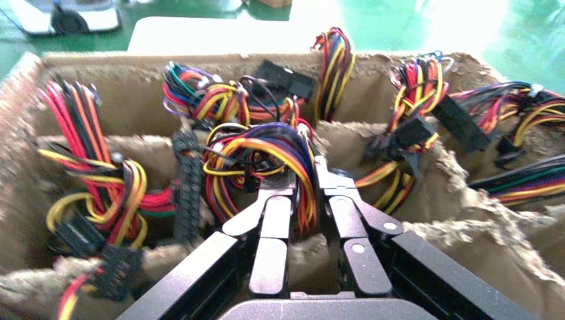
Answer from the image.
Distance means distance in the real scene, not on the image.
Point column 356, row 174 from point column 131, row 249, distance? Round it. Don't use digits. eighteen centimetres
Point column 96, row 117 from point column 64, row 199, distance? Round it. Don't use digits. five centimetres
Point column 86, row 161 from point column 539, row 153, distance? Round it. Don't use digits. thirty-two centimetres
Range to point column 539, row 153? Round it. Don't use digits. twenty-three centimetres
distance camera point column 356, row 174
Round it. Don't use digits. twenty-five centimetres
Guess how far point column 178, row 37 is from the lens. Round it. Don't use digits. seventy-four centimetres
